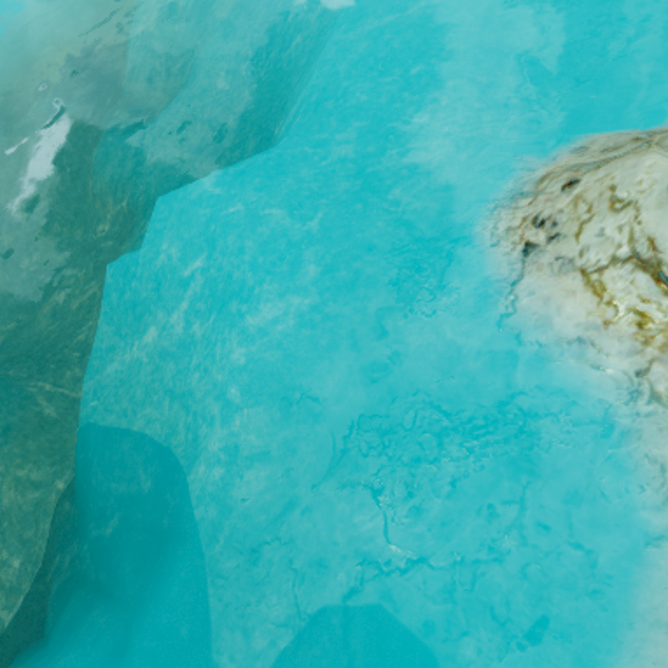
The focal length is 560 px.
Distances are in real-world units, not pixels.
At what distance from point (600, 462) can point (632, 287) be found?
1617 millimetres

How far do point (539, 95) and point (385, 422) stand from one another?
5.26 m

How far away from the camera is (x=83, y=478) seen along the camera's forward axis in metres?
9.36

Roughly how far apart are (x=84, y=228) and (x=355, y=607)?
17.9m

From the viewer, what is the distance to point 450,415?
18.8ft

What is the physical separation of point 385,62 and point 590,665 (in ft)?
28.8

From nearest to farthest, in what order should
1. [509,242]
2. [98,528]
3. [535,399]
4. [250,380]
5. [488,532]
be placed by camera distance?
[488,532] < [535,399] < [509,242] < [250,380] < [98,528]

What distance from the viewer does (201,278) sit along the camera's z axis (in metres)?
8.18

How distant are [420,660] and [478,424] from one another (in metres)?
2.18

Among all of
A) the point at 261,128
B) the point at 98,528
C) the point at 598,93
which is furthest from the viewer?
the point at 261,128

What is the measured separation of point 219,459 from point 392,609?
111 inches

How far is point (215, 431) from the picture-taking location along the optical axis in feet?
22.9

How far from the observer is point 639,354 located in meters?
5.27

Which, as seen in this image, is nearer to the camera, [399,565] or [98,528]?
[399,565]

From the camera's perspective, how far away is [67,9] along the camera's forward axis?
23034mm

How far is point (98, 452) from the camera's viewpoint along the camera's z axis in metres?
8.75

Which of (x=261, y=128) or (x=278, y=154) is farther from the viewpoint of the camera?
(x=261, y=128)

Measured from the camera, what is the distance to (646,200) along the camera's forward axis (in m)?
5.44

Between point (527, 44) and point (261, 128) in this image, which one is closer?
point (527, 44)

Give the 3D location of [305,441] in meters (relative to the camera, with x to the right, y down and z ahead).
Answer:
(-0.36, 1.24, 6.32)

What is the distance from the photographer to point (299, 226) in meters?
7.71

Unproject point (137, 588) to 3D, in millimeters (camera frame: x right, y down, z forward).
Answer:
(-2732, 3527, 7306)

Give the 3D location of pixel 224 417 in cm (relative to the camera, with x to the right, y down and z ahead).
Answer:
(-140, 106, 686)
